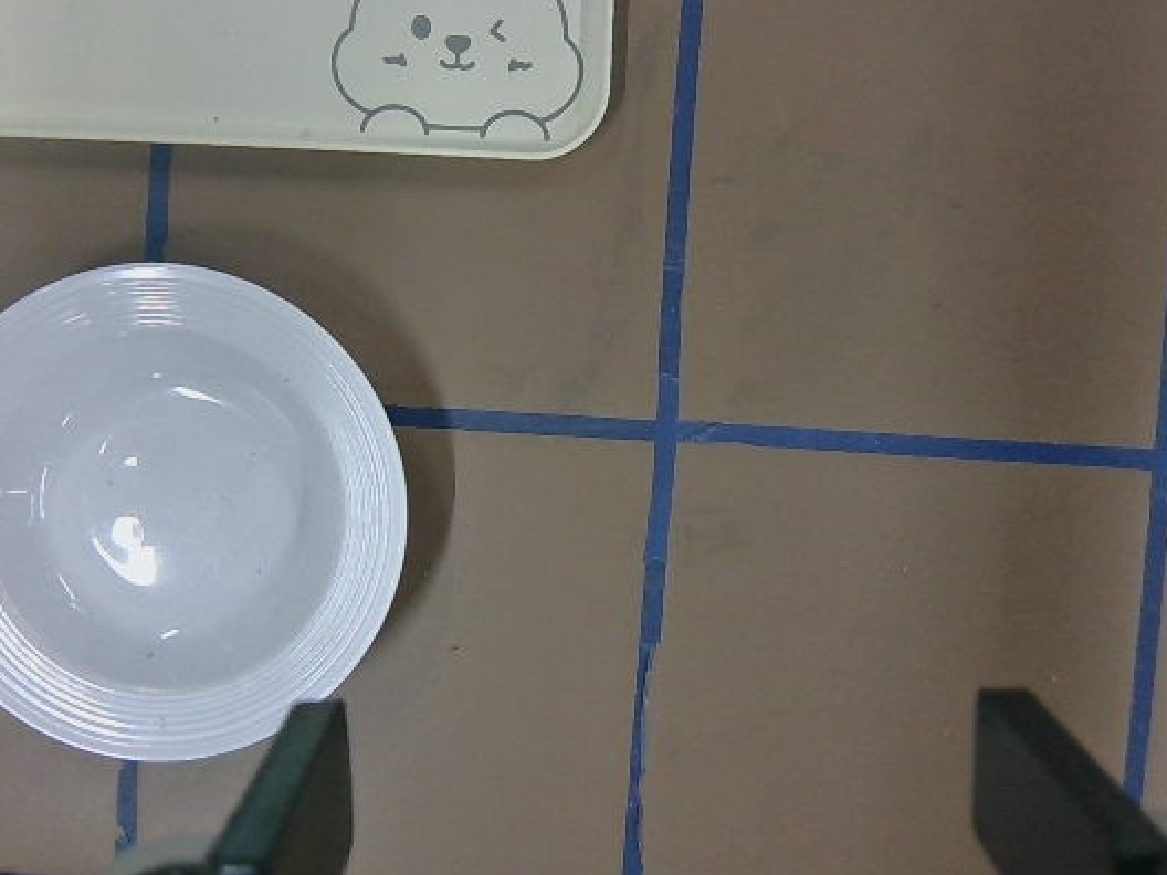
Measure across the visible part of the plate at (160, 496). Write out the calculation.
Actual size ~ 22.2 cm
Edge pixels: (155, 264), (155, 758)
Size in pixels = 758 - 264 = 494 px
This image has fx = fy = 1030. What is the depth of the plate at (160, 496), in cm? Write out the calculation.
Distance from the camera = focal length * actual size / size in pixels = 1030 * 22.2 / 494 = 46.3 cm
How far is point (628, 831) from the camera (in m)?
0.494
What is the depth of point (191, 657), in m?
0.473
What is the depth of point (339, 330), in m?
0.485
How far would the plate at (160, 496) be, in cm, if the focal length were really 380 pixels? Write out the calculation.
Distance from the camera = focal length * actual size / size in pixels = 380 * 22.2 / 494 = 17.1 cm
